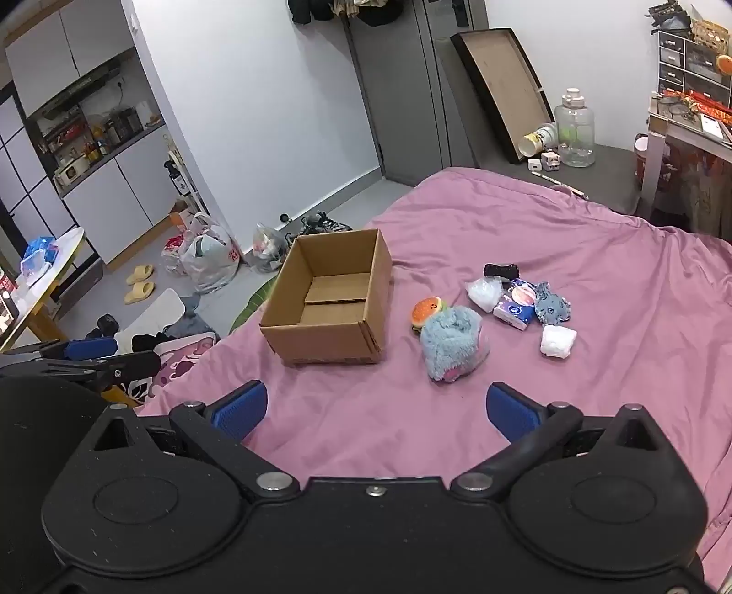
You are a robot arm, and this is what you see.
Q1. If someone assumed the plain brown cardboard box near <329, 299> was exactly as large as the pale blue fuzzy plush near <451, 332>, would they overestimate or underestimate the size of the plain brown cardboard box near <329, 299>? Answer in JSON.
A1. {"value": "underestimate"}

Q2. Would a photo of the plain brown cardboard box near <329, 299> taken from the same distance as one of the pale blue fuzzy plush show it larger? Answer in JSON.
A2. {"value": "yes"}

